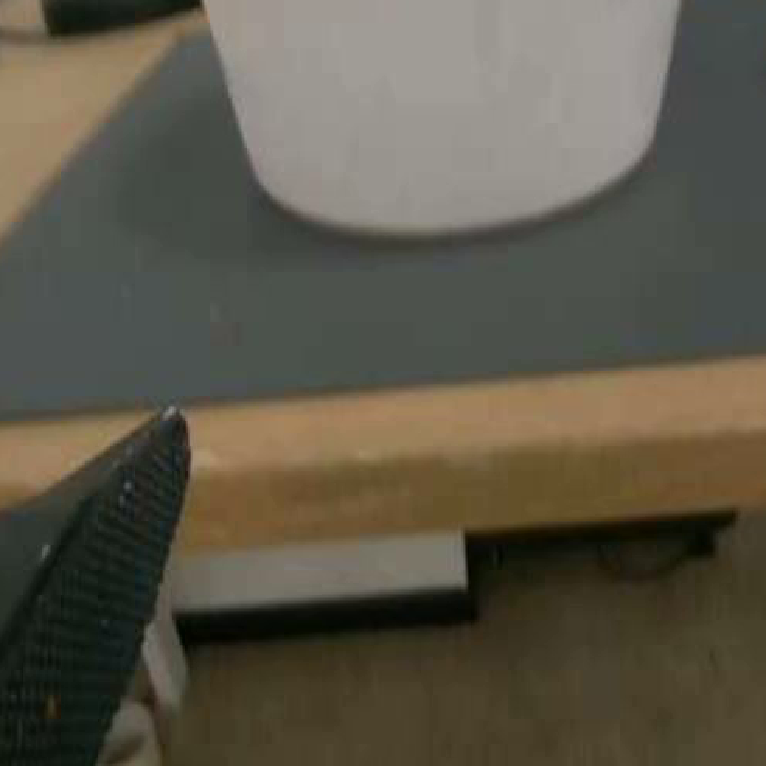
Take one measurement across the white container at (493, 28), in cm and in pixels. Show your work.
True span ≈ 18.0 cm
Opposite edges: (223, 57), (676, 10)
Span in pixels = √((676 − 223)² + (57 − 10)²) = 455 px
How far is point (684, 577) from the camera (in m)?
1.211
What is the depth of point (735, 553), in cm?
123.5
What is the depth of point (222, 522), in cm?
23.4
